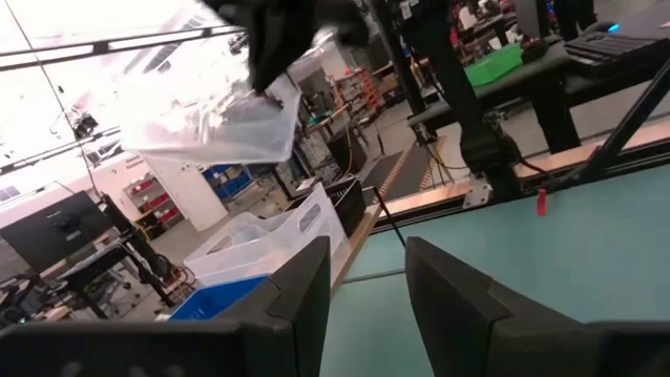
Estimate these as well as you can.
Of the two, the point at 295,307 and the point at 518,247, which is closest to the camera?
The point at 295,307

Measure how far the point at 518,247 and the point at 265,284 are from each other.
0.556 metres

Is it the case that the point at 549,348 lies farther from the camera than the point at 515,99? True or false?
False

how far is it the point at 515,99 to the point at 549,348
1.053 metres

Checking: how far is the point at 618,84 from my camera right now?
0.796 metres

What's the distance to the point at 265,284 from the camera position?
0.073 metres

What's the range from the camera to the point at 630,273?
0.393 metres

